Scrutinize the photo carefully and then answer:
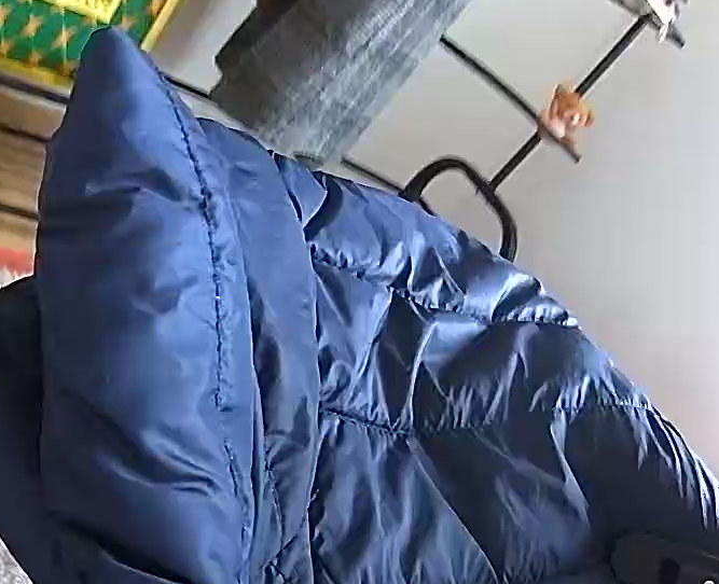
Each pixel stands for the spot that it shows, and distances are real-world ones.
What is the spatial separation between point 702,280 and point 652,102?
44.4 cm

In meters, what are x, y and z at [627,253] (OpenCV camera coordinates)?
(0.613, -0.111, 1.436)

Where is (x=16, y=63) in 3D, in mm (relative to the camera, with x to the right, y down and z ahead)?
(-381, -294, 695)

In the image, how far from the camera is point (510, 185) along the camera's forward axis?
1706 millimetres

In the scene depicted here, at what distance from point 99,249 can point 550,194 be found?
1634 mm

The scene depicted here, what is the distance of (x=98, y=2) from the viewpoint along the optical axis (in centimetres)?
69.3

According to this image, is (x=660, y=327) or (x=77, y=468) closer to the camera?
(x=77, y=468)

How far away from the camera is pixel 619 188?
58.53 inches

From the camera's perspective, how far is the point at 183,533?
80mm

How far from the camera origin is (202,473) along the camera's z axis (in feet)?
0.280

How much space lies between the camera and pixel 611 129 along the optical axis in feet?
5.013

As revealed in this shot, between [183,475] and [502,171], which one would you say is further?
[502,171]

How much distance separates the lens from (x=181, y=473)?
83 millimetres

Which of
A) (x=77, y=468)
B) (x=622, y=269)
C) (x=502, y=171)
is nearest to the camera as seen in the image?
(x=77, y=468)

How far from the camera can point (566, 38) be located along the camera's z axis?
1.522m

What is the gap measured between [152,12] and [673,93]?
1217 mm

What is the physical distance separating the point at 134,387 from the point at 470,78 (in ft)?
5.106

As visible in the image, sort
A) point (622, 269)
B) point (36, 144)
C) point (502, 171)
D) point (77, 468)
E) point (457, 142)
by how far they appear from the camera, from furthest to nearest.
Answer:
point (457, 142) → point (622, 269) → point (502, 171) → point (36, 144) → point (77, 468)

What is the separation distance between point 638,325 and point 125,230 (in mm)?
1439

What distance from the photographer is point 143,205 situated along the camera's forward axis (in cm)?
9.4

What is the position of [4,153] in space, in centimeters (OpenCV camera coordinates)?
(-54.4, -24.5, 95.2)

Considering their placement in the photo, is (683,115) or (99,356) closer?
(99,356)

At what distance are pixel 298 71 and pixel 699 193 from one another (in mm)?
1010
